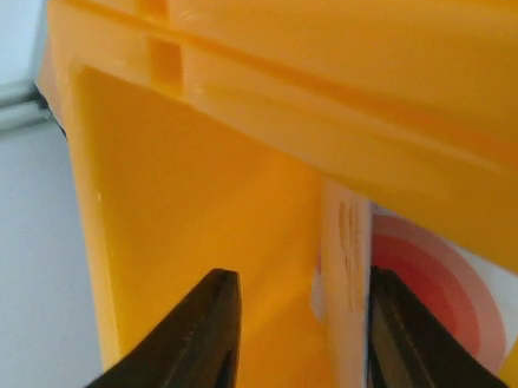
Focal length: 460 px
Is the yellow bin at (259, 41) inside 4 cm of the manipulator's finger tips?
no

